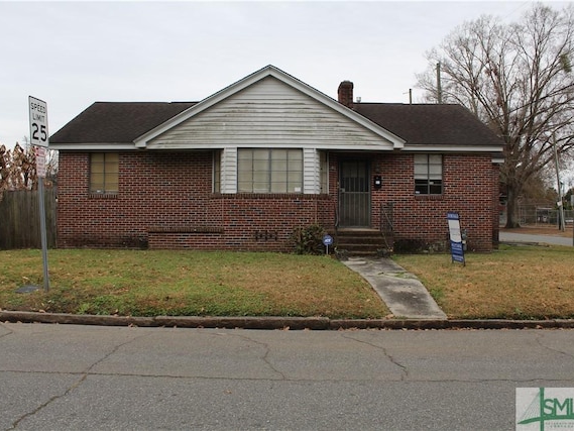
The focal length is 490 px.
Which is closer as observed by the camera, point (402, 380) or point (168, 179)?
point (402, 380)

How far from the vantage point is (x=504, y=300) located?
27.0ft

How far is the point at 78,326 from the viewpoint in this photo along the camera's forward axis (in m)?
7.32

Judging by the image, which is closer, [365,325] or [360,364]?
[360,364]

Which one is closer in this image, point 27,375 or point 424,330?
point 27,375

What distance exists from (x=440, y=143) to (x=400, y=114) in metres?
2.93

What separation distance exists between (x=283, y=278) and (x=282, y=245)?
4.90m

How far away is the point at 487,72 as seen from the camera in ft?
134

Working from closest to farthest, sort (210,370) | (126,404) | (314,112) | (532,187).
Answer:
(126,404) → (210,370) → (314,112) → (532,187)

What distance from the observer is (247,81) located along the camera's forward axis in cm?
1446

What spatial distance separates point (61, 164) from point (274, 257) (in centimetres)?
786

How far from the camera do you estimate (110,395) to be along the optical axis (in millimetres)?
4498

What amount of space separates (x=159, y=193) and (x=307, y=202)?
468cm

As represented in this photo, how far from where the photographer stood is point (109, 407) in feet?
13.9

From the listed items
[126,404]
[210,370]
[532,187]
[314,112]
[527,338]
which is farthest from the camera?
[532,187]

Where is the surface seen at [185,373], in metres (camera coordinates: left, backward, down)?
(1.07, -5.13, 1.66)

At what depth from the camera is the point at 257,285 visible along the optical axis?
29.3ft

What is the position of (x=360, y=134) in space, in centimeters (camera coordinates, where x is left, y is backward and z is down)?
(-222, -1465, -243)

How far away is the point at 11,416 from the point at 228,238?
1051 cm

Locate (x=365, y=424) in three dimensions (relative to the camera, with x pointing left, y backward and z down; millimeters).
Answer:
(-631, -3895, 1673)

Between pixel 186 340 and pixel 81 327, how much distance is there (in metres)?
1.84

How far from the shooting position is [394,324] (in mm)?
7360

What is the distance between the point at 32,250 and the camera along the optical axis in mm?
13997
